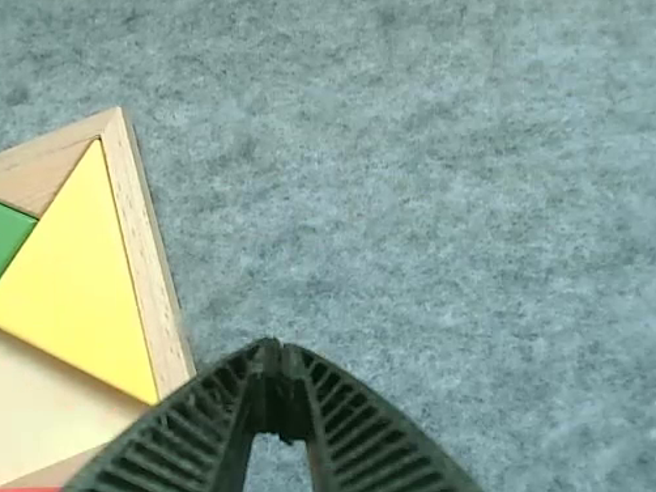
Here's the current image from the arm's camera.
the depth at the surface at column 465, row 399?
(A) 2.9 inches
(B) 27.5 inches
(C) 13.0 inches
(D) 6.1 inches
D
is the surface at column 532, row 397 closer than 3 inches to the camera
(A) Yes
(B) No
B
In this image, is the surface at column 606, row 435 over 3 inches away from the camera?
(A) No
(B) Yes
B
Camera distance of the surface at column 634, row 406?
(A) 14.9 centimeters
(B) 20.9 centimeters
A
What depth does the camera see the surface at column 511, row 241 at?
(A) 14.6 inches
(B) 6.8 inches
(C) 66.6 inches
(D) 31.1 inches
B
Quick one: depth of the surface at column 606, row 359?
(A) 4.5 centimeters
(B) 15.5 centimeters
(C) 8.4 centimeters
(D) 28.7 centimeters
B
